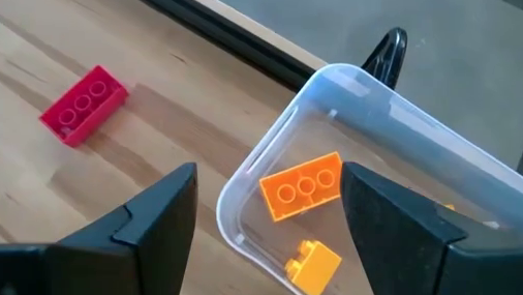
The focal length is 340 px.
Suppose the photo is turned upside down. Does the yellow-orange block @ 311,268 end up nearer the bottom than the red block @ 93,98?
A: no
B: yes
A
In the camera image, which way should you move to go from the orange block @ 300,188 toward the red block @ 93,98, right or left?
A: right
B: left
B
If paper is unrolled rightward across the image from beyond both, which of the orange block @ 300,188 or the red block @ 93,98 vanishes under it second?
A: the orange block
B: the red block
A
